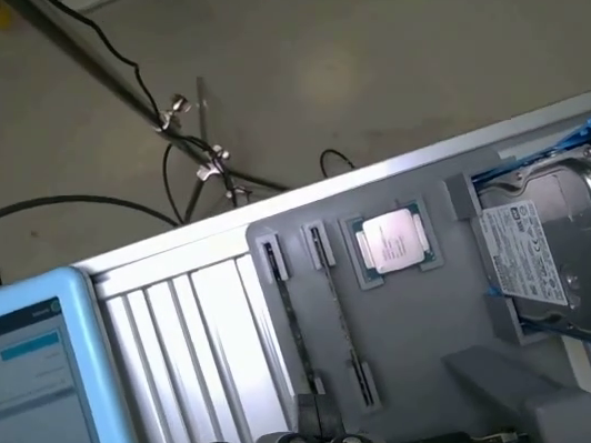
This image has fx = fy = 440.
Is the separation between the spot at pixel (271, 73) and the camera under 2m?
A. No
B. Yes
B. Yes
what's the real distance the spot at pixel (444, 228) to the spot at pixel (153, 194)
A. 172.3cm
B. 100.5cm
B. 100.5cm
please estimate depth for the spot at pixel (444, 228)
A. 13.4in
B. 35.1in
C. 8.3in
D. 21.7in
A. 13.4in
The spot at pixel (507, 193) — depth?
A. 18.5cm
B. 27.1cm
B. 27.1cm
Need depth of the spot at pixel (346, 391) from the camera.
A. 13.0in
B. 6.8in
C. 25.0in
A. 13.0in
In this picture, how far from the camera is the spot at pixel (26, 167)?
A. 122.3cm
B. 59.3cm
A. 122.3cm
